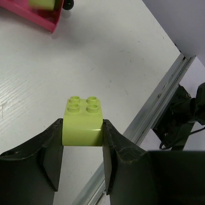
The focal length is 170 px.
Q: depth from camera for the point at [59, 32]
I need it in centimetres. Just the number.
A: 36.8
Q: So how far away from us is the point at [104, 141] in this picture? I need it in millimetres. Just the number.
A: 117
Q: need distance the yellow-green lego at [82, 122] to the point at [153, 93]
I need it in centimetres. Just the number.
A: 38.9
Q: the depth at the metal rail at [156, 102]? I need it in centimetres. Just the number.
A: 49.1
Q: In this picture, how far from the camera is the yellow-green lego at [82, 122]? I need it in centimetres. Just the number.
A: 13.2
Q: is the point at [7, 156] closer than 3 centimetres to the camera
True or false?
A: false
